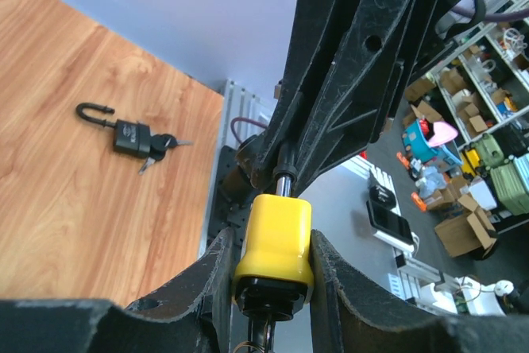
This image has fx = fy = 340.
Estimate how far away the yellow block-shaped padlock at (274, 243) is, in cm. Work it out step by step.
Actual span ≈ 2.3 cm
Opposite edges: (245, 237), (308, 251)
Span in the image = √((308 - 245)² + (251 - 237)²) = 65 px
Depth = focal length · actual span / span in the image = 340 · 2.3 / 65 = 12.0 cm
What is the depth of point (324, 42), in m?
0.16
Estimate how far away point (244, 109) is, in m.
0.76
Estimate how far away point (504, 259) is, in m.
3.90
